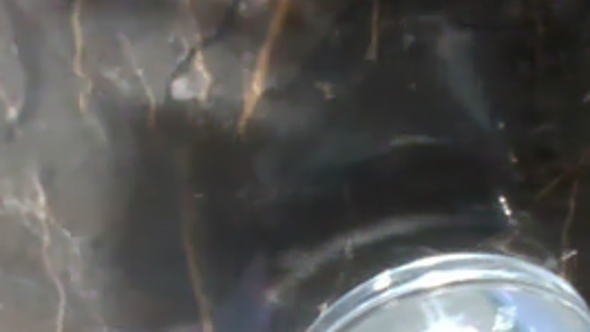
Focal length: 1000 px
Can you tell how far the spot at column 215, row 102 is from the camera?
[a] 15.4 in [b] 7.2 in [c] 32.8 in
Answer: [b] 7.2 in
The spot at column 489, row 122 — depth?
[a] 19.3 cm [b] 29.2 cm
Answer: [a] 19.3 cm
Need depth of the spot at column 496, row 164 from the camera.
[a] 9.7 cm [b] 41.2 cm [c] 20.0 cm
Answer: [c] 20.0 cm
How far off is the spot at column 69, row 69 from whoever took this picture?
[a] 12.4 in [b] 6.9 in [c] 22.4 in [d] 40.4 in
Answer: [b] 6.9 in
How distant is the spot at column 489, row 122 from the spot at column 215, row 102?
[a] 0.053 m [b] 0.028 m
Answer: [a] 0.053 m
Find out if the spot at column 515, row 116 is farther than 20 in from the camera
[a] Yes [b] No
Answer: [b] No
